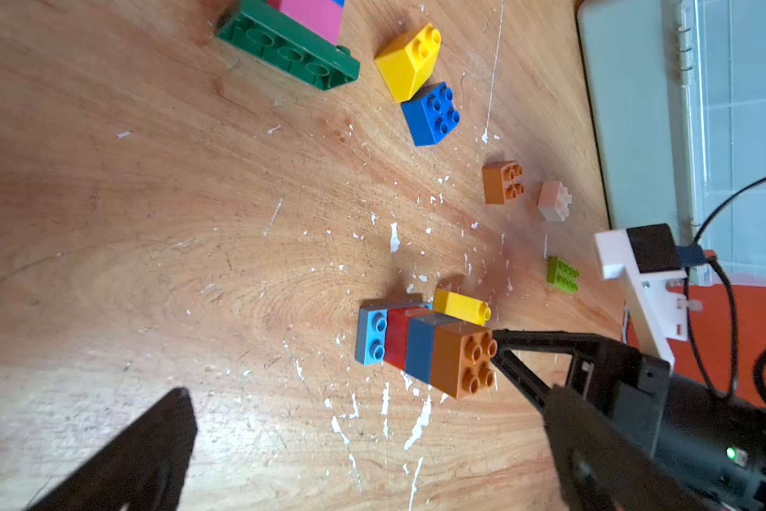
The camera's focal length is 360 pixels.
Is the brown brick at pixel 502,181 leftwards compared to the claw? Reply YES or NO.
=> NO
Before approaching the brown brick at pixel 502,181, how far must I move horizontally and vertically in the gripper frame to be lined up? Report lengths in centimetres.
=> Aligning the claw with the brown brick at pixel 502,181 in the tool frame takes 11.9cm right and 3.7cm down.
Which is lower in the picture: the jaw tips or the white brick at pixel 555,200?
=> In the picture, the jaw tips appear lower than the white brick at pixel 555,200.
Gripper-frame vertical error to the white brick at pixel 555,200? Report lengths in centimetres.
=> In the gripper frame, the vertical correction needed to align with the white brick at pixel 555,200 is 8.6cm down.
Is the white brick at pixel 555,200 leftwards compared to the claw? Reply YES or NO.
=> NO
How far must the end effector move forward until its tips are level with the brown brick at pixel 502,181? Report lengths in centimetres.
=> The approach depth from the fingertips to the brown brick at pixel 502,181 is about 22.4cm.
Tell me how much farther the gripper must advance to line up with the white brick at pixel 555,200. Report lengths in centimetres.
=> Projected onto the approach axis, the distance from the fingertips to the white brick at pixel 555,200 comes to 28.7cm.
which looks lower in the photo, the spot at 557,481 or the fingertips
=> The spot at 557,481 is lower in the photo.
